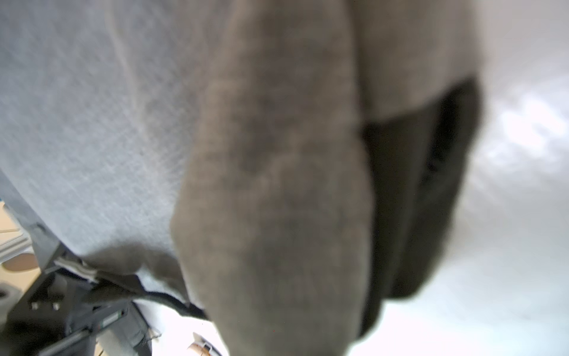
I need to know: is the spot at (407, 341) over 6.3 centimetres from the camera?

Yes.

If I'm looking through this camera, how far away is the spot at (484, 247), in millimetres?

67 millimetres.

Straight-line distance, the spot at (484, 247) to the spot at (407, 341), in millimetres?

63 millimetres.

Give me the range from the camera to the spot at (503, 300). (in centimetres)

7.1 centimetres.

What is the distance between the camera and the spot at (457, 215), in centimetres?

6.7 centimetres.

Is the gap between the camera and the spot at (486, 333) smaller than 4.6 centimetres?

No.

